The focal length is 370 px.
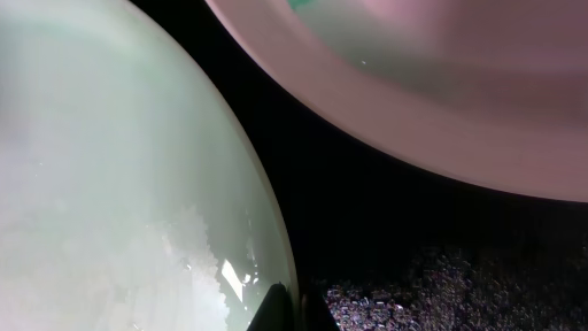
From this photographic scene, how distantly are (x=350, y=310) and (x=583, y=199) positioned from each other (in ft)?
0.224

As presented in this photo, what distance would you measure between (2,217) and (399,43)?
0.134 metres

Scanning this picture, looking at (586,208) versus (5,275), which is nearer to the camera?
(586,208)

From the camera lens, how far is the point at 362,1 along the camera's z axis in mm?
95

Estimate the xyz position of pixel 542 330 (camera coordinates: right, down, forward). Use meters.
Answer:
(0.070, 0.047, 0.104)

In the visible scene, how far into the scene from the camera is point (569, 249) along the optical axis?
10.0 cm

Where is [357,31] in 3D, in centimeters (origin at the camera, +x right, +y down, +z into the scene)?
(1.6, -3.4, 9.5)

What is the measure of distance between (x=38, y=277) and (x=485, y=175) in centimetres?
13.6

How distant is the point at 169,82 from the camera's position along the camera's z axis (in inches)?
4.20

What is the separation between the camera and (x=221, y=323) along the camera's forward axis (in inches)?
4.45

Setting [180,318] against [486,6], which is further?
[180,318]

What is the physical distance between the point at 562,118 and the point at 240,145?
7.9 centimetres

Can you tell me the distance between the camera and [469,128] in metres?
0.089

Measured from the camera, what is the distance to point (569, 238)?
0.328ft

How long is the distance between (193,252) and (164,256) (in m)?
0.010

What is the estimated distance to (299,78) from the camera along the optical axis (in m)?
0.089

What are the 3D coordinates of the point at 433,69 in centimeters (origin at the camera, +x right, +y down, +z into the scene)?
(3.4, -2.4, 9.3)

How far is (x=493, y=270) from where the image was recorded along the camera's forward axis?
10.5cm

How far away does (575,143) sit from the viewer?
0.083 metres

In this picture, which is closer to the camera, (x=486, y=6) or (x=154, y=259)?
(x=486, y=6)

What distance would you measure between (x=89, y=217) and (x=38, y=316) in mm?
40
